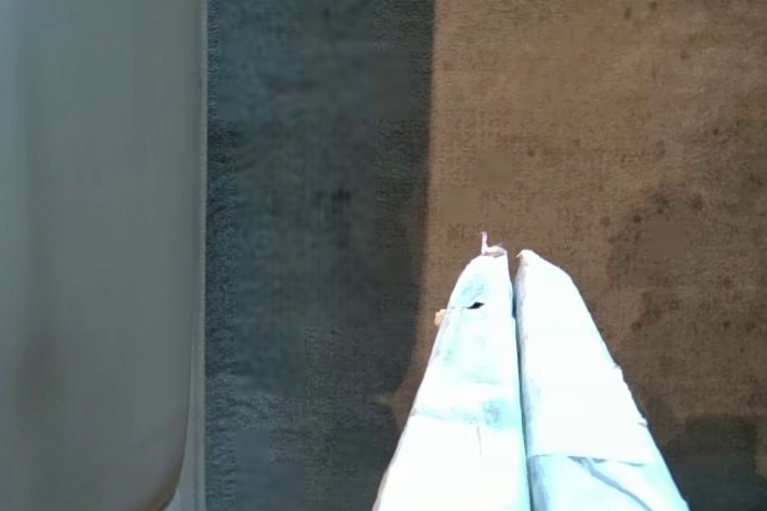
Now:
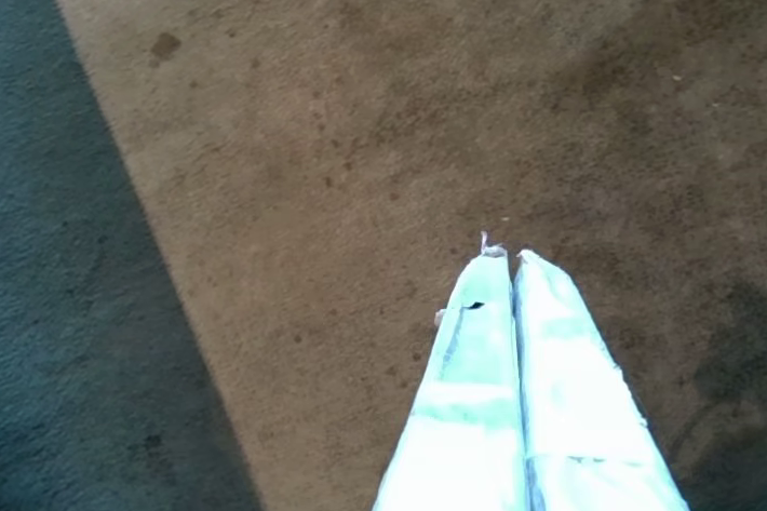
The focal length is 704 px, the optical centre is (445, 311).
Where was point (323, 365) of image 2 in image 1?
[543, 190]
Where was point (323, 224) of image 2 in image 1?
[605, 53]
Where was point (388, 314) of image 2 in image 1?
[627, 166]
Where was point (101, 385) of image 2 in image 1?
[315, 120]
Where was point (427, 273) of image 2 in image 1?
[682, 142]
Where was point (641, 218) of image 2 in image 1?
out of view
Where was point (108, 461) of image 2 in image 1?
[288, 199]
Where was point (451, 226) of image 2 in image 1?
[724, 106]
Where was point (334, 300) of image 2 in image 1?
[582, 131]
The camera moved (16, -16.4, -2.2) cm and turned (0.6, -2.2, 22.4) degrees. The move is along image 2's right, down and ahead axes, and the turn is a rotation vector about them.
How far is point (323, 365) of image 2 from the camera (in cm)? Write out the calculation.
Same point in image 1: (543, 190)
Lens distortion: small
Without the rotation = (543, 190) rotated by (-0.6, 2.2, -22.4) degrees = (517, 163)
Parallax in y = 163 - 365 = -202 px
Pixels from centre = 163 - 311 = -148 px
Depth = (focal length · move down - pixels from centre · move ahead) / parallax = (704 · (-16.4) - (-148) · (-2.2)) / (-202) = (-11545.6 - 325.6) / (-202) = -11871.2 / (-202) = 58.8 cm
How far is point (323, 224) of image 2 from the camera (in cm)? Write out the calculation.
Same point in image 1: (605, 53)
Lens distortion: small
Without the rotation = (605, 53) rotated by (-0.6, 2.2, -22.4) degrees = (523, 13)
Parallax in y = 13 - 224 = -211 px
Pixels from centre = 13 - 311 = -298 px
Depth = (focal length · move down - pixels from centre · move ahead) / parallax = (704 · (-16.4) - (-298) · (-2.2)) / (-211) = (-11545.6 - 655.6) / (-211) = -12201.2 / (-211) = 57.8 cm
